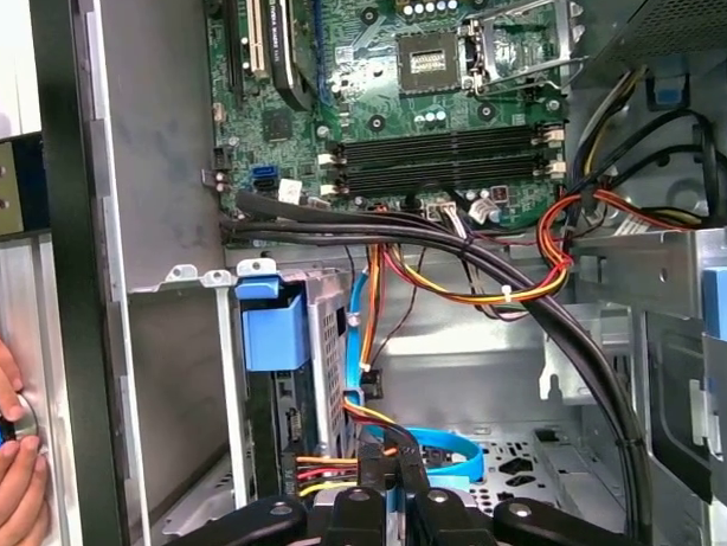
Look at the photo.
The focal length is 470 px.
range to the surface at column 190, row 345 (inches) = 12
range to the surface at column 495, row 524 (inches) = 4
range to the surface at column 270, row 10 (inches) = 11
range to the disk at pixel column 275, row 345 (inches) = 8
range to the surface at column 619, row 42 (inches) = 10
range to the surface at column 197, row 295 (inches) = 12
